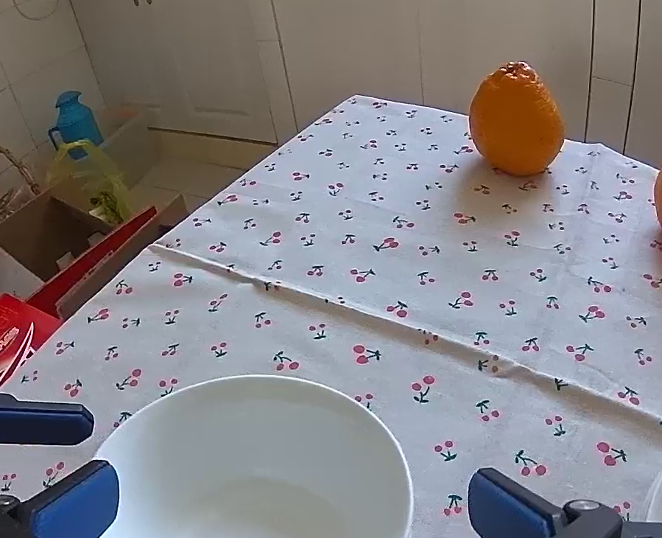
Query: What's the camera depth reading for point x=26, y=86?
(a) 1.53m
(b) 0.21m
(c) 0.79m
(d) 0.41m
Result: (a) 1.53m
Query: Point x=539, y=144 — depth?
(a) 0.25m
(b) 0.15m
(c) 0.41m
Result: (c) 0.41m
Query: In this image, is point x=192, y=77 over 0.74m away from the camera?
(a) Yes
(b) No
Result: (a) Yes
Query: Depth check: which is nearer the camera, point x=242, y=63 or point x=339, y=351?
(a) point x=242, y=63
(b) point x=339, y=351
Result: (b) point x=339, y=351
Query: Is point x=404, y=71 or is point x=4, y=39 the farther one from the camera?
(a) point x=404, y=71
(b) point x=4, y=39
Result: (b) point x=4, y=39
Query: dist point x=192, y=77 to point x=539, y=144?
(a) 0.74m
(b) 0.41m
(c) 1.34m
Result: (c) 1.34m
